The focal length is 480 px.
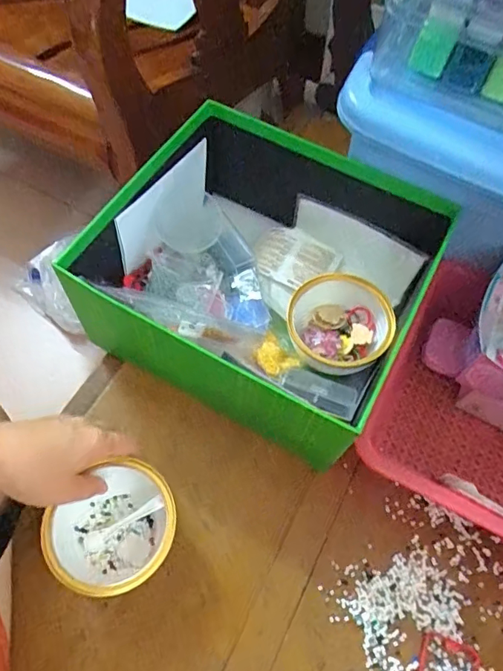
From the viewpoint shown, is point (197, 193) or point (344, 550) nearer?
point (344, 550)

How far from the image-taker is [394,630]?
0.397m

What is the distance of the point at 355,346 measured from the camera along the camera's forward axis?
484 mm

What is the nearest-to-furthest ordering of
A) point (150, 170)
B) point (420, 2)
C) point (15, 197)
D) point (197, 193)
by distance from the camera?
point (420, 2)
point (150, 170)
point (197, 193)
point (15, 197)

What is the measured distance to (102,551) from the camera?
0.407 metres

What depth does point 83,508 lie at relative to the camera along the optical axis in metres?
0.422

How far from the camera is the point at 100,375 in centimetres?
50.7

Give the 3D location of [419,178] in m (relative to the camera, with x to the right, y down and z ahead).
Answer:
(0.150, -0.140, 0.431)

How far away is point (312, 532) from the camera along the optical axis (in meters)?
0.432

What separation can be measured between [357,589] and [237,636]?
0.351ft

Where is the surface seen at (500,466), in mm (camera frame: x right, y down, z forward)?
(243, 129, 473)

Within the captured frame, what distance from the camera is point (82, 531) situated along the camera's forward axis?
41.3 cm

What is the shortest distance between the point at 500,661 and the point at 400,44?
515 millimetres

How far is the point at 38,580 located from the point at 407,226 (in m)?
0.450

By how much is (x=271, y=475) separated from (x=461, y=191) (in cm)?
30.5

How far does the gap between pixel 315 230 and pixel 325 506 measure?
292mm

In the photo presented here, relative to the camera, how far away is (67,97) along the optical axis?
74.9cm

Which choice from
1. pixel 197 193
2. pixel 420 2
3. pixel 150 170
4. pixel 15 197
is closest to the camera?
pixel 420 2

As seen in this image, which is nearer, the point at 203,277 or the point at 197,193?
the point at 203,277

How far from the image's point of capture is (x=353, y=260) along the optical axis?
533 millimetres

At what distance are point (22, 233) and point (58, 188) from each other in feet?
0.921

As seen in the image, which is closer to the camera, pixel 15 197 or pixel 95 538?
pixel 95 538

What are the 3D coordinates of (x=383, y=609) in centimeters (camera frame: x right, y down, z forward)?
(11.0, 22.9, 40.4)
